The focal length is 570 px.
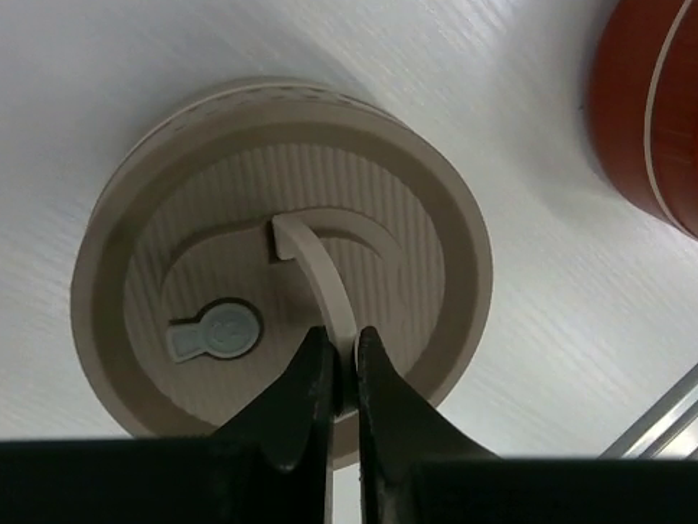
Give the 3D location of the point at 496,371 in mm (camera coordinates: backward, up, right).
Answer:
(-259, -50, 68)

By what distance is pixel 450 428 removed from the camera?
3.13 inches

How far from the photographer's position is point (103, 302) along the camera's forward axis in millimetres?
136

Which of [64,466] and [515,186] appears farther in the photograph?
[515,186]

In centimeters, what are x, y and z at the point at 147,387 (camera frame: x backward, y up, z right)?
(-14.8, -3.3, -5.3)

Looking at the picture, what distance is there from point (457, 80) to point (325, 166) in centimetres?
8.4

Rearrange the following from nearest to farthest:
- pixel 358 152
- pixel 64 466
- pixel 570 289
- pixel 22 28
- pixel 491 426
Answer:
pixel 64 466, pixel 358 152, pixel 22 28, pixel 570 289, pixel 491 426

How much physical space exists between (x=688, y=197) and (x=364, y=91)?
109mm

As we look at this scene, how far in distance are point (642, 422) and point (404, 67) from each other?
22.9 cm

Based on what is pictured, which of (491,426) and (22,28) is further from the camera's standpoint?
(491,426)

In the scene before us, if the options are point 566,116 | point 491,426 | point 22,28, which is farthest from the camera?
point 491,426

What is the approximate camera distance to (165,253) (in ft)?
0.455

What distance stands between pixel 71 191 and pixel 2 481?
0.562 feet

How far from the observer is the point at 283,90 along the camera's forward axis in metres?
0.161

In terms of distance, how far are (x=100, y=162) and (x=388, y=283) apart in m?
0.104

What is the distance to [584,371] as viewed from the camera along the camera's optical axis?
10.71 inches

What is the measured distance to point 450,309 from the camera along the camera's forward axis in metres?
0.163

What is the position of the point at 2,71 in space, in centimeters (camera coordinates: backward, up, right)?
(-16.6, 5.7, -10.4)

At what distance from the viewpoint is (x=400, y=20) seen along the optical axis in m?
0.187

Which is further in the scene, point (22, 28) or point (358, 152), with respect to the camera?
point (22, 28)

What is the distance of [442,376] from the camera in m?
0.168

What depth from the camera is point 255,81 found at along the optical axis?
183mm

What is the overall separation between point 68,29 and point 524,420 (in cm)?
25.0
